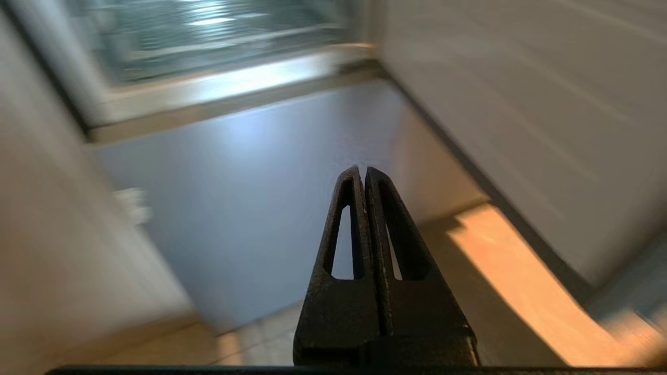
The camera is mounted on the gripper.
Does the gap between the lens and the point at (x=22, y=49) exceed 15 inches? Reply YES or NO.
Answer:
YES.
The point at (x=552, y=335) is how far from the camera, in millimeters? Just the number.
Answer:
1057
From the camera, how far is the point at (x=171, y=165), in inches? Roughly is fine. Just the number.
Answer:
24
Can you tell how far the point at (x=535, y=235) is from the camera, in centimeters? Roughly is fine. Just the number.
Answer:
43
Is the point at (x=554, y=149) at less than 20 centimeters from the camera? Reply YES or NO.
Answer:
NO.
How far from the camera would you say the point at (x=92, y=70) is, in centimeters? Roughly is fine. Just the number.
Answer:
53
